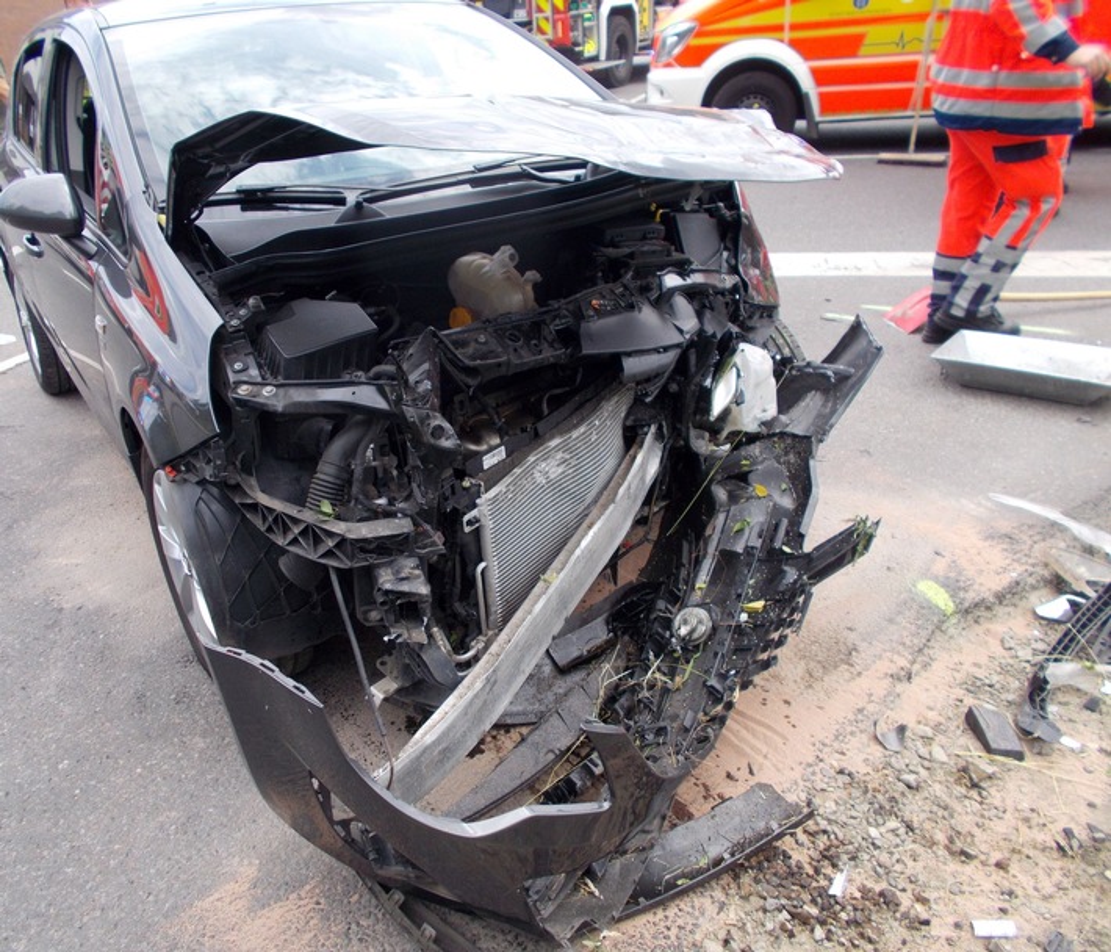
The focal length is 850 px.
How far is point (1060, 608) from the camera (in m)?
2.734
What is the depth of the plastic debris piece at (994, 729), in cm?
230.3
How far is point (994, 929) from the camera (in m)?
1.856
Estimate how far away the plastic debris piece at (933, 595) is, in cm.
284.7
